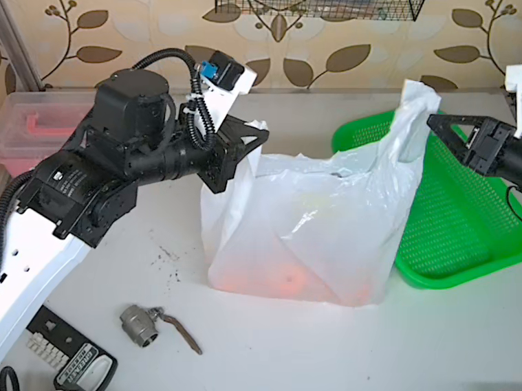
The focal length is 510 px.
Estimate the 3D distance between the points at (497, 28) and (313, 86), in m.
0.431
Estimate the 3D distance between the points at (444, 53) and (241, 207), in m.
0.750
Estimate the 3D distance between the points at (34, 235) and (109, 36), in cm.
78.9
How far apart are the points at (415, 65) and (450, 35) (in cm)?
10.4
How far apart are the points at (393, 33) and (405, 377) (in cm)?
70.8
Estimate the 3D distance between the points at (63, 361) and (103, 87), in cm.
57.4
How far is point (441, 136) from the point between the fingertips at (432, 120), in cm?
4.2
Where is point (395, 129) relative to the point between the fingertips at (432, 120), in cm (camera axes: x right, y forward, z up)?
-4.6, 1.6, -1.2
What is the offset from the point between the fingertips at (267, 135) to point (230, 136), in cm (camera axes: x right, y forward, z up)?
-4.4, -7.9, -0.2
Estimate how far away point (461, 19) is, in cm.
111.1
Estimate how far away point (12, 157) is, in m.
1.020
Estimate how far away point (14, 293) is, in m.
0.412
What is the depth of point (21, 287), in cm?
41.3
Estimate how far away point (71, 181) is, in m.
0.449
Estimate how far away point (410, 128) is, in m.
0.690
